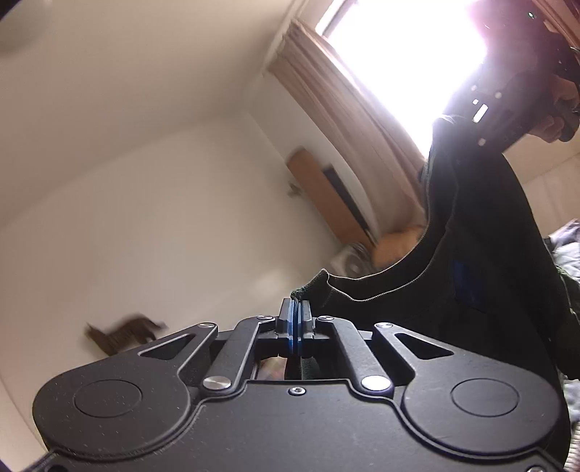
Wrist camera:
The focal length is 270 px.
depth of the spot at pixel (277, 251) relative to the spot at pixel (317, 438), how much more
[m] Answer: About 2.26 m
does the spot at pixel (317, 449) exceed 0.07 m in distance from the camera Answer: No
Find the real distance, not the image one, between the spot at pixel (277, 251) and the spot at pixel (208, 256). [m] Answer: About 0.58 m
Looking at this photo, is the spot at pixel (272, 77) or the spot at pixel (368, 49) farther from where the picture was taken? Answer: The spot at pixel (272, 77)
Camera distance of the spot at pixel (385, 67), in m? Answer: About 1.55 m
Report the depth value at the spot at pixel (208, 256). [m] Answer: About 2.07 m
How far are the spot at pixel (368, 49) and the spot at pixel (317, 449) from each other, in m? Answer: About 2.13 m
Measure how far the spot at pixel (272, 77) and the spot at pixel (385, 67) are from each other. [m] Answer: About 1.09 m
